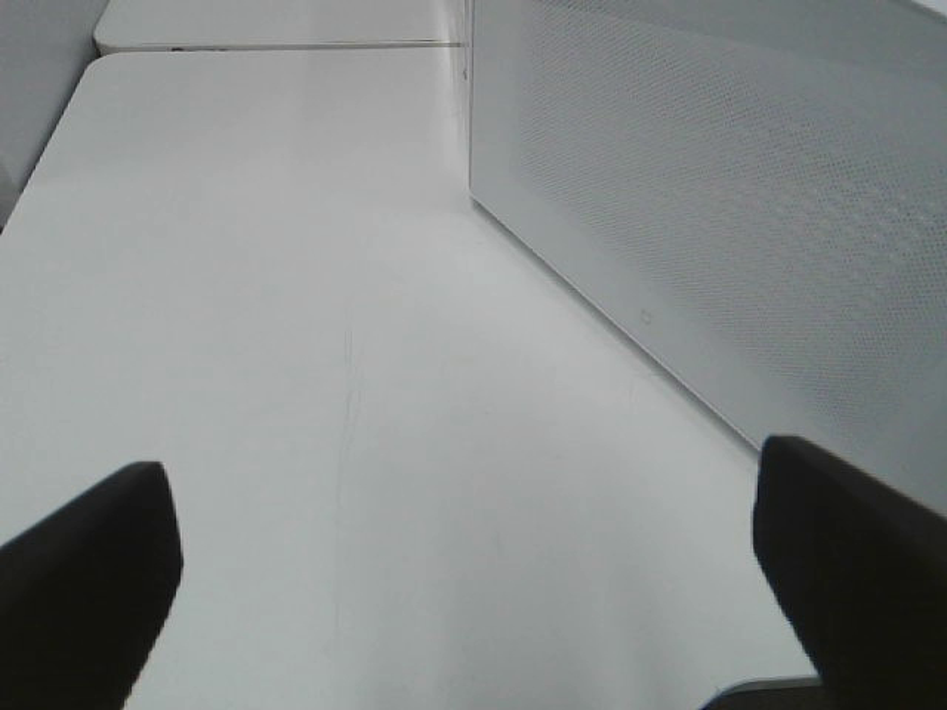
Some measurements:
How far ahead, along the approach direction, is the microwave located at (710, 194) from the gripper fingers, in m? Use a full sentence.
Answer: The fingertips would come level with the microwave located at (710, 194) after a forward move of 0.257 m.
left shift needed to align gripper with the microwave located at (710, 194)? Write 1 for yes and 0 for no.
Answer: 0
